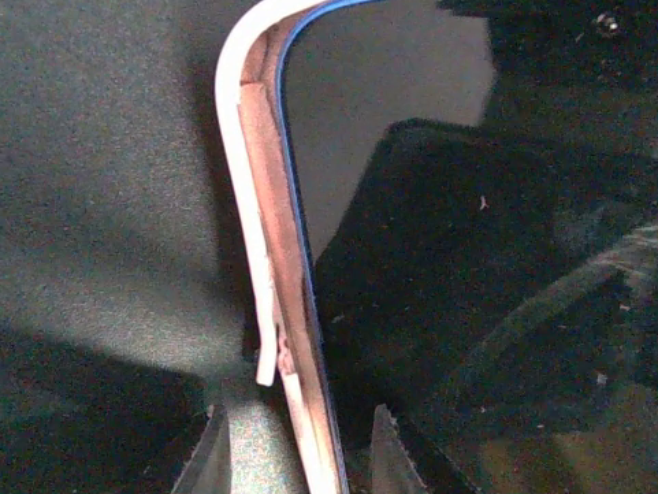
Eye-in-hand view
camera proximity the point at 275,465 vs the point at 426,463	point at 426,463
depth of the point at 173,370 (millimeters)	89
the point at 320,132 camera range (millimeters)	85
